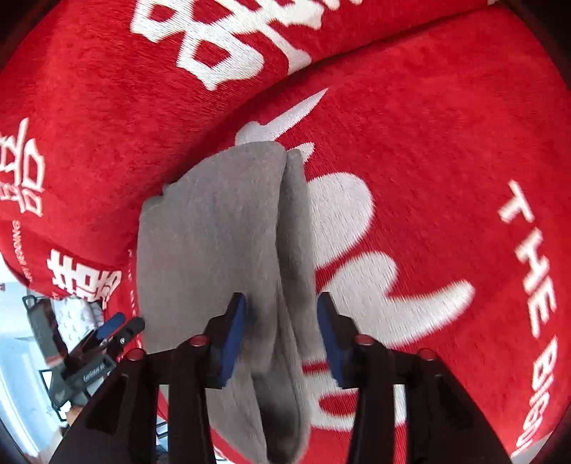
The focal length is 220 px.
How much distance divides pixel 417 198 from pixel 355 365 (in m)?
0.097

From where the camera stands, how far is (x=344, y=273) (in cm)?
13.0

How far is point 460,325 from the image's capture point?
8.5 cm

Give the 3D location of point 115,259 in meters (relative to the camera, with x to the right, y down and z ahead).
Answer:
(-0.453, 0.045, 0.482)

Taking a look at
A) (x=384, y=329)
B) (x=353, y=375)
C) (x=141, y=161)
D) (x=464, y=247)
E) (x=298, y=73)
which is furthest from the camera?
(x=141, y=161)

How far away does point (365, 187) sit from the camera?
127mm

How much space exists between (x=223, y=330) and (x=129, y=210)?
12.96 inches

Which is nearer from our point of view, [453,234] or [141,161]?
[453,234]

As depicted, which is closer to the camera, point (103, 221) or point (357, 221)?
point (357, 221)

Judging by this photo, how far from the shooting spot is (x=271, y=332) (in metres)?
0.136

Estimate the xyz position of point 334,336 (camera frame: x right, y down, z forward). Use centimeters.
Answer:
(2.2, 3.7, 8.1)

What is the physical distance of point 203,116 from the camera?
0.190 meters

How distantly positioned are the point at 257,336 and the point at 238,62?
220mm

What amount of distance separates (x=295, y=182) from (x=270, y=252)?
5.4 cm

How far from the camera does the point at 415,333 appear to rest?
0.101m

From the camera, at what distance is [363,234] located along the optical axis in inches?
4.95

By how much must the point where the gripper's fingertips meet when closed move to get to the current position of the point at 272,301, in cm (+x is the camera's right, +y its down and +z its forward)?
(-0.6, 0.1, 0.9)

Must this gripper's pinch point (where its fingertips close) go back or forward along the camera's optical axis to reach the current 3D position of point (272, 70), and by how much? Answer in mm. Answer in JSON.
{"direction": "forward", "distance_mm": 29}

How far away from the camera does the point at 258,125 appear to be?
0.628 ft

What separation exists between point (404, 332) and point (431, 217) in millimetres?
67

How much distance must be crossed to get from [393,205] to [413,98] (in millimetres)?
87

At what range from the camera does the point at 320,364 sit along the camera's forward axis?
0.431 ft

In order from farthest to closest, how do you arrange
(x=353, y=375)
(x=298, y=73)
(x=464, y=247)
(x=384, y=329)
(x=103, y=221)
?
(x=103, y=221) > (x=298, y=73) > (x=384, y=329) > (x=464, y=247) > (x=353, y=375)

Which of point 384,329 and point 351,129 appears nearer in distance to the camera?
point 384,329

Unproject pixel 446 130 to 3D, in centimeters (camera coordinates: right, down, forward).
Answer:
(10.9, -7.4, 9.8)

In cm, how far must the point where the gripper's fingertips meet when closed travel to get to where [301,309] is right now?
2.0

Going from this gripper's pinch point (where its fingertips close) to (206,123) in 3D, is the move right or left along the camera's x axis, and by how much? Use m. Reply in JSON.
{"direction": "left", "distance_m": 0.080}
